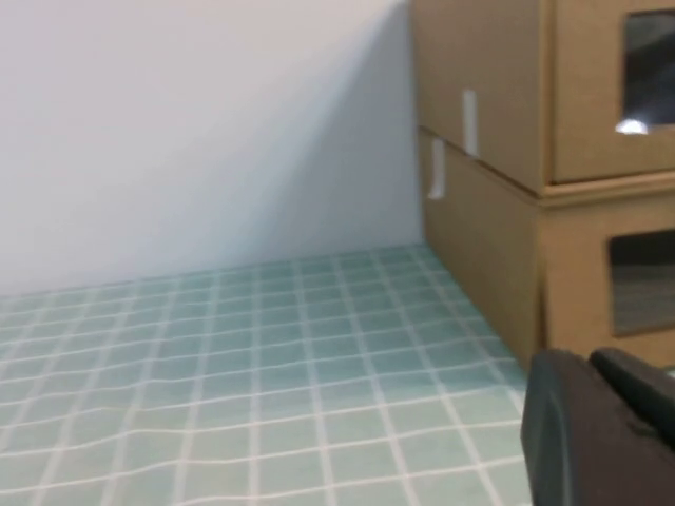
From this vantage point, how far off is the pale wall at (x=190, y=127)? Give it in centimetres.
Answer:
67.5
Find the depth of point (x=329, y=240). Give it in centimetres.
Answer:
73.8
Judging from the image, how far is the pale wall at (x=190, y=127) from point (x=204, y=73)? Give it in centimetres.
Answer:
5.7
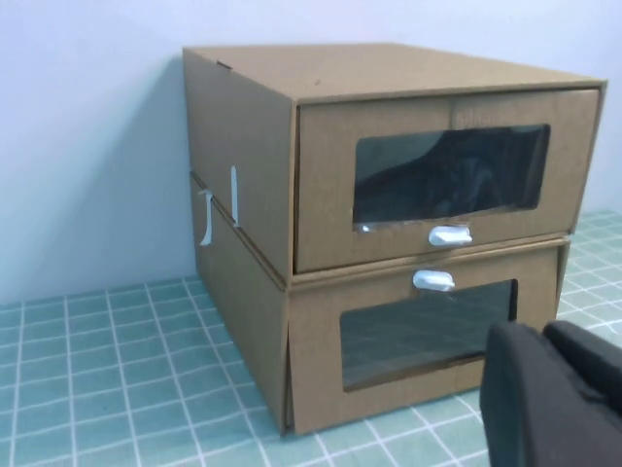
From this vantage point, how far off is the plain pale wall at (x=88, y=146)? Give it in centimetres.
Answer:
64.0
Find the depth of point (x=308, y=442). Give it in centimetres.
Answer:
47.3
Judging from the image, how far is point (x=608, y=164) from the plain pale wall at (x=88, y=146)? Give it in centimetres.
Answer:
77.7
